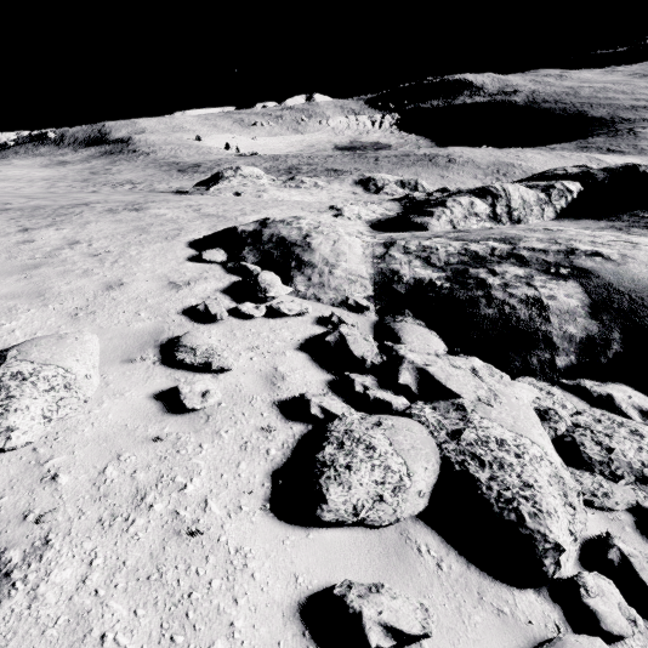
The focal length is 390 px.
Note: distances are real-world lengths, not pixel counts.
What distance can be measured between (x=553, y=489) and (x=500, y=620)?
155 cm

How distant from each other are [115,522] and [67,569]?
0.44m

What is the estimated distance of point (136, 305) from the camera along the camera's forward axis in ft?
22.4

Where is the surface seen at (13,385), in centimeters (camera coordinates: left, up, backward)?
(318, -63, -402)

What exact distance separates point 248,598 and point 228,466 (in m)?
1.30

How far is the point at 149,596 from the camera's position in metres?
2.71

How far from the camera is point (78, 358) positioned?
15.6 feet

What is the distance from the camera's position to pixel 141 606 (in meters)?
2.64

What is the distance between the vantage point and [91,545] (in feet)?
9.72

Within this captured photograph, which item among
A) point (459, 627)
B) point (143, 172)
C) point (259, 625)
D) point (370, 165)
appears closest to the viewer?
point (259, 625)

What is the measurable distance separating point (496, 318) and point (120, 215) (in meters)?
13.5

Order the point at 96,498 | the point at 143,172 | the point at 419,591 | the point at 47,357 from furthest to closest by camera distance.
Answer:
the point at 143,172
the point at 47,357
the point at 96,498
the point at 419,591

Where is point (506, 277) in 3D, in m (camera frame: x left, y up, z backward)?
(-3.99, 1.01, -8.45)

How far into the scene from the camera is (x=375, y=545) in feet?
11.0

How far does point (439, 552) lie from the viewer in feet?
11.1

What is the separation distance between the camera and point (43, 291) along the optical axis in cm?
684

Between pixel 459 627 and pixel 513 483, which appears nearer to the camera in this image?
pixel 459 627

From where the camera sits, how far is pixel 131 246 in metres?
10.2

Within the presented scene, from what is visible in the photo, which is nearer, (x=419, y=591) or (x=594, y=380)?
(x=419, y=591)

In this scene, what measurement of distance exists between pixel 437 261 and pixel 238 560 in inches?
325

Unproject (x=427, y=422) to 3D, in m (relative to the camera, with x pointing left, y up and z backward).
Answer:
(-1.26, -1.20, -4.65)

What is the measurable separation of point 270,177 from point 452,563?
1459 inches

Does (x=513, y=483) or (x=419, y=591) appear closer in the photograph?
(x=419, y=591)
